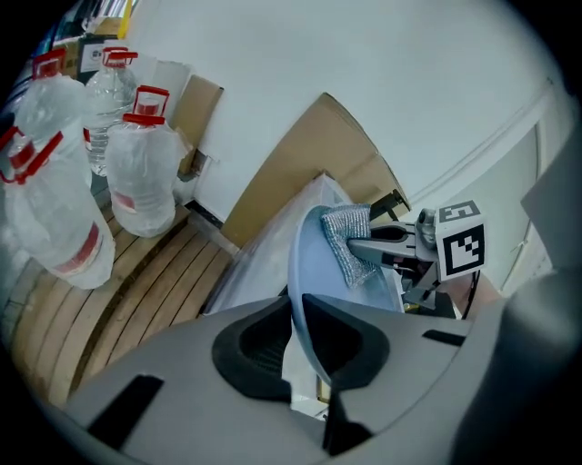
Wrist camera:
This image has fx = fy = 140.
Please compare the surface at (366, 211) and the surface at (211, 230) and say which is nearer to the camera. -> The surface at (366, 211).
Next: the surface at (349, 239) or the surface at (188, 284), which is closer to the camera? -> The surface at (349, 239).
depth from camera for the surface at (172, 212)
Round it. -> 51 centimetres.
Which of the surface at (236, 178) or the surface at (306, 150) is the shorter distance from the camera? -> The surface at (306, 150).
